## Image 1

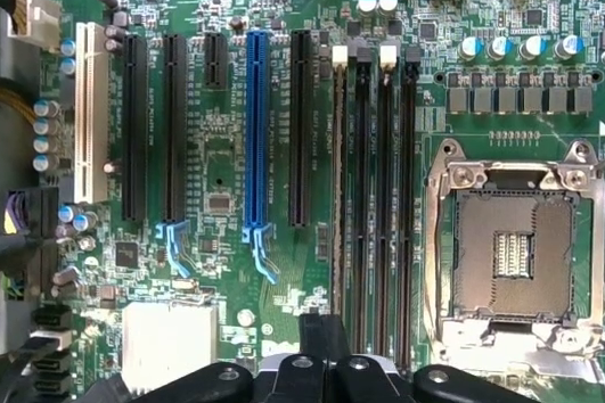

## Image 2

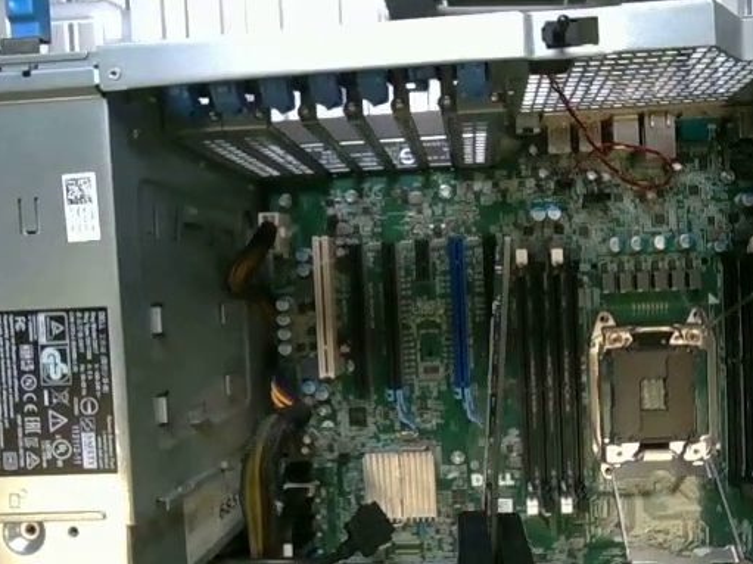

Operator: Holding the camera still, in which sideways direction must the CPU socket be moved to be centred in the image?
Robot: left
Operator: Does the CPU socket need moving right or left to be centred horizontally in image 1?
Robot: left
